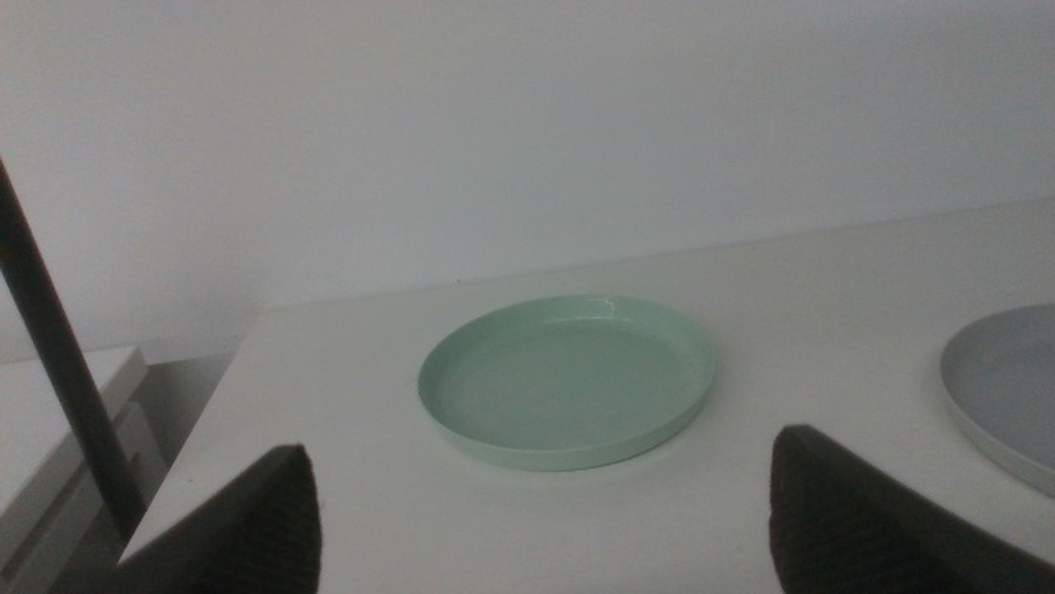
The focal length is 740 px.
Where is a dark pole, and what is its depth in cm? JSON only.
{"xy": [60, 363], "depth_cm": 38.8}
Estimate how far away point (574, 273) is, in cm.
62.8
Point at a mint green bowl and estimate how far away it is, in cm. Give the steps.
Position in the image: (567, 378)
Opposite edges: (417, 383), (712, 383)
Size in pixels = 712 - 417 = 295 px
Actual size ≈ 17.8 cm
Depth = focal length × actual size / size in pixels = 740 × 17.8 / 295 = 44.7 cm
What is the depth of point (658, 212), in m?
0.616
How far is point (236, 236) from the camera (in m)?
0.608
